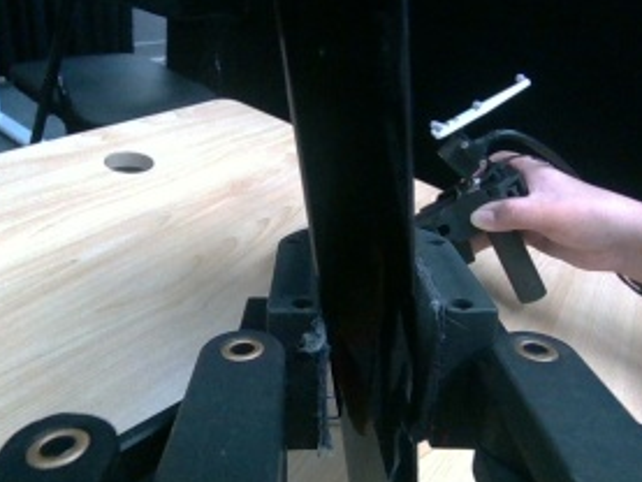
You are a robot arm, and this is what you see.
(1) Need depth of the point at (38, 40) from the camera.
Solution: The distance between the lens and the point at (38, 40) is 78.8in.
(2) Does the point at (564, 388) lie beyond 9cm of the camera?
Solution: no
